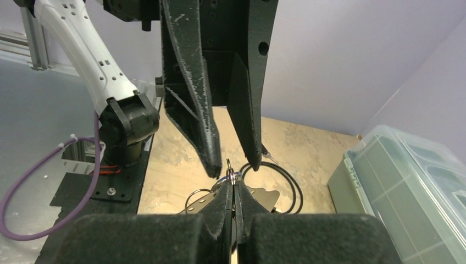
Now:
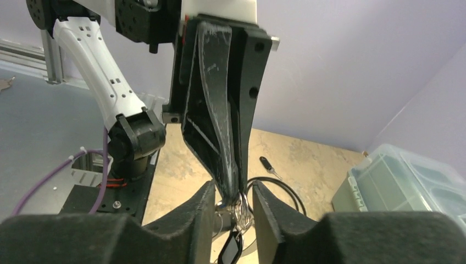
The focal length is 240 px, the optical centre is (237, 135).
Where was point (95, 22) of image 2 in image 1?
[80, 0]
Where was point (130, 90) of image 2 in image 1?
[121, 73]
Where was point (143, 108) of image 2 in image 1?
[134, 91]
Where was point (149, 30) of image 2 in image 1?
[140, 5]
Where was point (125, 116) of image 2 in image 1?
[116, 99]
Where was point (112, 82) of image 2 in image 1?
[101, 64]
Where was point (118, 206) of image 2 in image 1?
[113, 193]
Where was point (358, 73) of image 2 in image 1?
[353, 56]
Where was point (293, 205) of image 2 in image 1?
[290, 189]
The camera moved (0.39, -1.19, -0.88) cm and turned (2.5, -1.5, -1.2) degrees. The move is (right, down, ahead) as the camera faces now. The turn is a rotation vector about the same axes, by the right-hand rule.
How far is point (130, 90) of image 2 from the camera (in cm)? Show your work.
In image 1: (121, 73)
Lens distortion: small
Without the rotation = (121, 73) rotated by (-2.5, 1.5, 1.2) degrees = (131, 82)
Parallax in y = 82 − 90 = -8 px, too small to triangulate
Estimated depth ≈ 41.7 cm
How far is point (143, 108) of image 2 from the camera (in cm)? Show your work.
In image 1: (134, 91)
Lens distortion: small
Without the rotation = (134, 91) rotated by (-2.5, 1.5, 1.2) degrees = (143, 100)
Parallax in y = 100 − 108 = -8 px, too small to triangulate
Estimated depth ≈ 41.7 cm
